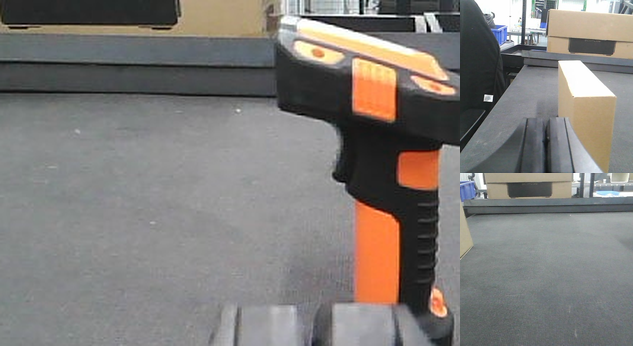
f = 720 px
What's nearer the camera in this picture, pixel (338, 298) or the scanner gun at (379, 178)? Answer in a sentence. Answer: When pixel (338, 298) and the scanner gun at (379, 178) are compared by distance to the camera, the closer is the scanner gun at (379, 178).
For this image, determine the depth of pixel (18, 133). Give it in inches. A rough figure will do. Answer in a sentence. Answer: Looking through the camera, pixel (18, 133) is about 33 inches away.
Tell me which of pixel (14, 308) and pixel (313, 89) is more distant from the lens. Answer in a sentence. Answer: Measured from the camera, the farther of pixel (14, 308) and pixel (313, 89) is pixel (14, 308).
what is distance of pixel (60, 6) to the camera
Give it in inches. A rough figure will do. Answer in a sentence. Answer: The depth of pixel (60, 6) is 39 inches.
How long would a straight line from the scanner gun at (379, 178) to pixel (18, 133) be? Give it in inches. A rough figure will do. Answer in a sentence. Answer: A straight line from the scanner gun at (379, 178) to pixel (18, 133) would be 23 inches long.
